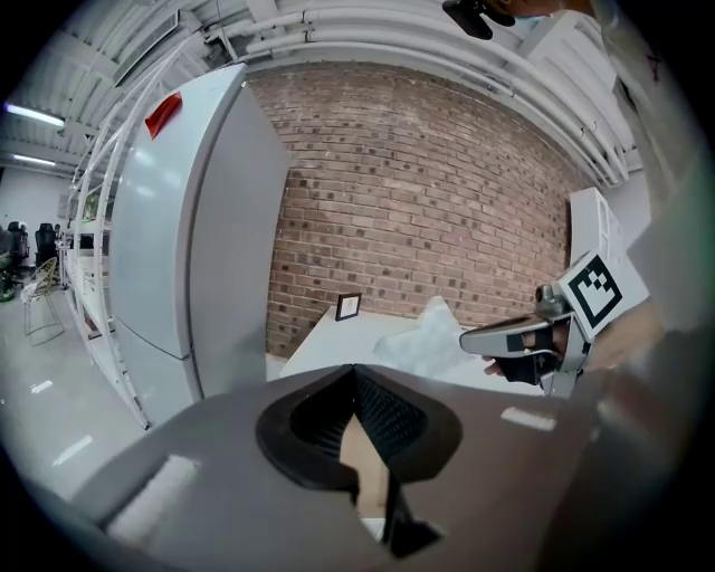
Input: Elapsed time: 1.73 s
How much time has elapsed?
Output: The elapsed time is 1.73 s.
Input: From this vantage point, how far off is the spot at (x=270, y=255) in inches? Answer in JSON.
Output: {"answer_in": 31.0}
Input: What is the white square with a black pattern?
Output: It is a printed fiducial marker attached to a gripper.
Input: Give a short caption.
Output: Grippers near a table in a workshop
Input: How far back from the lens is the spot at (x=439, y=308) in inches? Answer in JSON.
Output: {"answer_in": 7.9}
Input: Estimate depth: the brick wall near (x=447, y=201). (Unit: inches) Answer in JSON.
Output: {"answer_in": 32.0}
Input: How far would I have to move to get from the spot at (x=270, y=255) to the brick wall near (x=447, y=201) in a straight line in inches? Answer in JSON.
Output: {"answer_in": 38.9}
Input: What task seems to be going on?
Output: Someone seems to be using hand-held grippers to handle a pale, star-shaped item by a white table.
